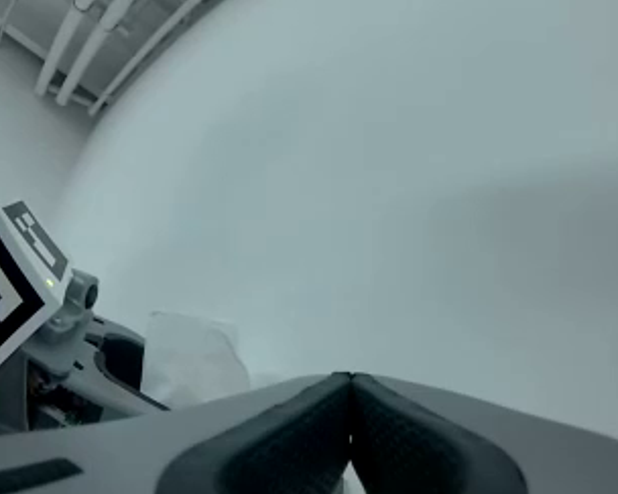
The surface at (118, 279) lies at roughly 0.61 meters from the camera.
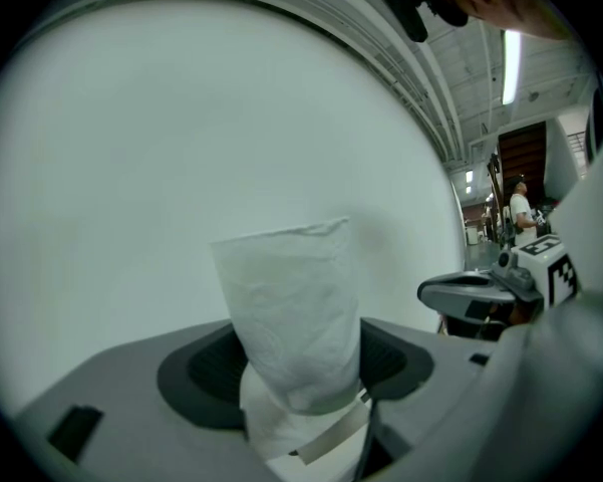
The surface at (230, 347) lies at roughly 0.08 meters from the camera.
